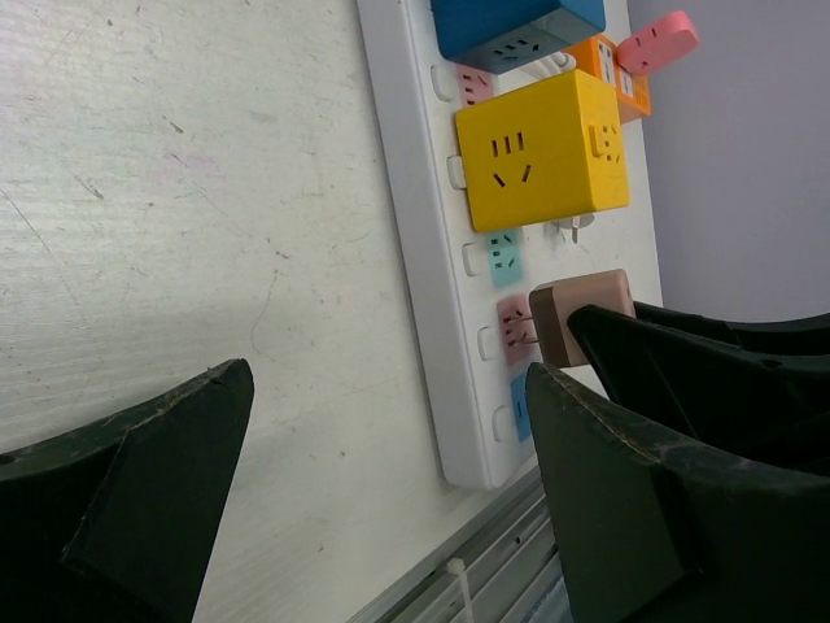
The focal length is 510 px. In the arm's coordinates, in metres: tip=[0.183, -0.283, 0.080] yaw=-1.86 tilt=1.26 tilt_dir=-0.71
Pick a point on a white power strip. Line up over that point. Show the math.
White power strip: pixel (468, 373)
Where the gripper would land: (257, 379)
Error right in the picture ≈ 0.093 m
Error up in the picture ≈ 0.006 m
Picture right, in the arm's axes = (cos(yaw), sin(yaw)) = (cos(-1.86), sin(-1.86)) = (-0.285, -0.958)
Picture up, in the arm's axes = (-sin(yaw), cos(yaw)) = (0.958, -0.285)
Move = error right · picture right + error up · picture up = 0.093 · (-0.285, -0.958) + 0.006 · (0.958, -0.285) = (-0.021, -0.091) m
New position = tip + move = (0.183, -0.283) + (-0.021, -0.091) = (0.162, -0.374) m
Distance to move = √((-0.021)² + (-0.091)²) = 0.093 m
Lined up to begin with (within 0.02 m)? 0.093 ≥ 0.02, so no
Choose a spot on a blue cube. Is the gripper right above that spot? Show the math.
Blue cube: pixel (490, 35)
Where the gripper would land: (257, 379)
Error right in the picture ≈ 0.060 m
Error up in the picture ≈ 0.148 m
Picture right, in the arm's axes = (cos(yaw), sin(yaw)) = (cos(-1.86), sin(-1.86)) = (-0.285, -0.958)
Picture up, in the arm's axes = (-sin(yaw), cos(yaw)) = (0.958, -0.285)
Move = error right · picture right + error up · picture up = 0.060 · (-0.285, -0.958) + 0.148 · (0.958, -0.285) = (0.125, -0.100) m
New position = tip + move = (0.183, -0.283) + (0.125, -0.100) = (0.308, -0.383) m
Distance to move = √(0.125² + (-0.100)²) = 0.160 m
Lined up (within 0.02 m)? 0.160 ≥ 0.02, so no
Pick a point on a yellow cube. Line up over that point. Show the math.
Yellow cube: pixel (542, 155)
Where the gripper would land: (257, 379)
Error right in the picture ≈ 0.082 m
Error up in the picture ≈ 0.097 m
Picture right, in the arm's axes = (cos(yaw), sin(yaw)) = (cos(-1.86), sin(-1.86)) = (-0.285, -0.958)
Picture up, in the arm's axes = (-sin(yaw), cos(yaw)) = (0.958, -0.285)
Move = error right · picture right + error up · picture up = 0.082 · (-0.285, -0.958) + 0.097 · (0.958, -0.285) = (0.070, -0.106) m
New position = tip + move = (0.183, -0.283) + (0.070, -0.106) = (0.253, -0.389) m
Distance to move = √(0.070² + (-0.106)²) = 0.127 m
Lined up to begin with (within 0.02 m)? 0.127 ≥ 0.02, so no
